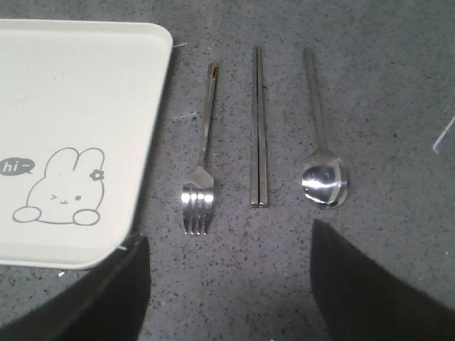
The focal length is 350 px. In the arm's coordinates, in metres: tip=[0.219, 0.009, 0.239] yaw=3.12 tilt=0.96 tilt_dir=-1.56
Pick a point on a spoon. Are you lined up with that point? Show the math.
Spoon: at (324, 179)
Going straight down, the gripper lands at: (244, 329)
Error right in the image ≈ 0.069 m
Error up in the image ≈ 0.110 m
Image right, in the arm's axes = (cos(yaw), sin(yaw)) = (cos(3.12), sin(3.12)) = (-1.000, 0.022)
Image up, in the arm's axes = (-sin(yaw), cos(yaw)) = (-0.022, -1.000)
Move = error right × image right + error up × image up = 0.069 × (-1.000, 0.022) + 0.110 × (-0.022, -1.000) = (-0.071, -0.108) m
Target = tip + move = (0.219, 0.009) + (-0.071, -0.108) = (0.148, -0.099) m
Distance to move = √((-0.071)² + (-0.108)²) = 0.129 m
Lined up (within 0.02 m)? 0.129 ≥ 0.02, so no
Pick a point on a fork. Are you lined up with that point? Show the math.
Fork: at (197, 193)
Going straight down, the gripper lands at: (244, 329)
Error right in the image ≈ -0.033 m
Error up in the image ≈ 0.097 m
Image right, in the arm's axes = (cos(yaw), sin(yaw)) = (cos(3.12), sin(3.12)) = (-1.000, 0.022)
Image up, in the arm's axes = (-sin(yaw), cos(yaw)) = (-0.022, -1.000)
Move = error right × image right + error up × image up = -0.033 × (-1.000, 0.022) + 0.097 × (-0.022, -1.000) = (0.031, -0.098) m
Target = tip + move = (0.219, 0.009) + (0.031, -0.098) = (0.250, -0.089) m
Distance to move = √(0.031² + (-0.098)²) = 0.103 m
Lined up (within 0.02 m)? 0.103 ≥ 0.02, so no
